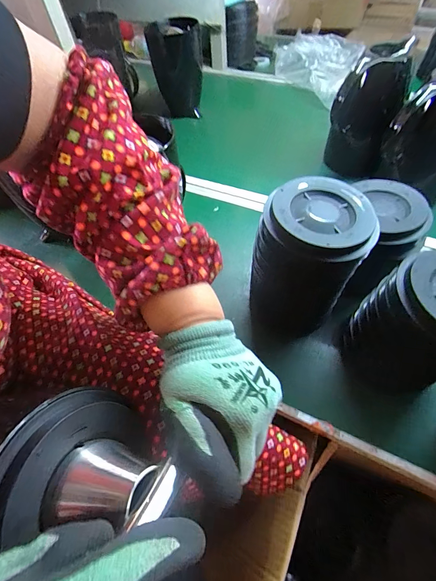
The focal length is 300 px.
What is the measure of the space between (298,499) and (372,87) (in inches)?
28.39

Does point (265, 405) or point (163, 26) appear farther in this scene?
point (163, 26)

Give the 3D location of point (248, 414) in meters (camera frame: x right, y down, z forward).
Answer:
(0.020, 0.079, 0.190)

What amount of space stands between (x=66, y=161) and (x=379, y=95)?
2.136 feet

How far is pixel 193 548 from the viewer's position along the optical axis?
0.476 feet

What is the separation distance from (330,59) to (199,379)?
0.989m

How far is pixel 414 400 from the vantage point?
1.226 feet

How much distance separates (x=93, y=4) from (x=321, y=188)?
111.3 cm

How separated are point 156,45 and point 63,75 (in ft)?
2.240

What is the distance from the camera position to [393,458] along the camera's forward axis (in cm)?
34.1

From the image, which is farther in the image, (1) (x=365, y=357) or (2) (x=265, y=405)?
(1) (x=365, y=357)

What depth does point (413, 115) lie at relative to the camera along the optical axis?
1.498ft

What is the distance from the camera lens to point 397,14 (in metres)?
1.481

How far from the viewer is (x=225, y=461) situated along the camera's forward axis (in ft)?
0.560

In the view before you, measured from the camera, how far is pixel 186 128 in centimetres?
84.2

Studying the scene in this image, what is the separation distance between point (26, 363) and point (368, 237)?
364mm

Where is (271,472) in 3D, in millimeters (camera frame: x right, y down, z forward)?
(54, 182, 300)

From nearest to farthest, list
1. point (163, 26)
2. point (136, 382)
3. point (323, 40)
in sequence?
point (136, 382), point (163, 26), point (323, 40)

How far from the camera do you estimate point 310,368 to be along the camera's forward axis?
42.0cm

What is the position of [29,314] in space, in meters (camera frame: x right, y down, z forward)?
(-0.210, 0.027, 0.334)

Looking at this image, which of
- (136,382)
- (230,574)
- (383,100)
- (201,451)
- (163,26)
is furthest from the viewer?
(163,26)

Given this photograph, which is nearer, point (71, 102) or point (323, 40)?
point (71, 102)

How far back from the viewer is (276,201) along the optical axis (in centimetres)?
32.8
